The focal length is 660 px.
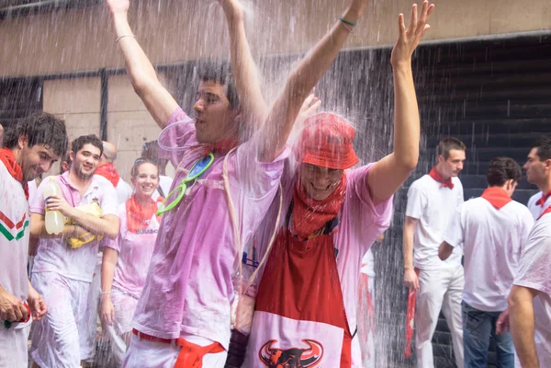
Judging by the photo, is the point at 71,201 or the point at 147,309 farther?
the point at 71,201

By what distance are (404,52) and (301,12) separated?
578cm

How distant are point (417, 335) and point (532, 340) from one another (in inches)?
134

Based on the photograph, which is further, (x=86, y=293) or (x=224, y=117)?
(x=86, y=293)

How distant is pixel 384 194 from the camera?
245 cm

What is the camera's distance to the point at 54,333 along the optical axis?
507 cm

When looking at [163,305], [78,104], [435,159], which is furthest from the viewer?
[78,104]

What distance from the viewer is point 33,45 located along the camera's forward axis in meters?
10.5

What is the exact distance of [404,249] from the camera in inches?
247

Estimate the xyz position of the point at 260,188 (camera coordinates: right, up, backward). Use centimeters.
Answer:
(-5, -1, -233)

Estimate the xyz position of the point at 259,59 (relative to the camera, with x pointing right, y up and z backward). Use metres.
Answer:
(-0.08, 0.60, -3.18)

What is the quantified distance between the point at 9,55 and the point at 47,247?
6.31 meters

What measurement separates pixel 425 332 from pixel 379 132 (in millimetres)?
2579

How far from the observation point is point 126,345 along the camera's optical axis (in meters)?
5.48

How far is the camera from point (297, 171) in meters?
2.54

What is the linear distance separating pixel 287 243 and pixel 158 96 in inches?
31.9

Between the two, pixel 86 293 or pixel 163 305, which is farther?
pixel 86 293

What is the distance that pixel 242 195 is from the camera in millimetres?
2338

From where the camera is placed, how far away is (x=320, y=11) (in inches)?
302

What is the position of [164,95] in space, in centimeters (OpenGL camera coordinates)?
(-46, 37, -272)

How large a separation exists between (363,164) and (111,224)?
241cm

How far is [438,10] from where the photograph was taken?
24.1 ft

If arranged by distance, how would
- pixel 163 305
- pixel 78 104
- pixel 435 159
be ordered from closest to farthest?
pixel 163 305, pixel 435 159, pixel 78 104
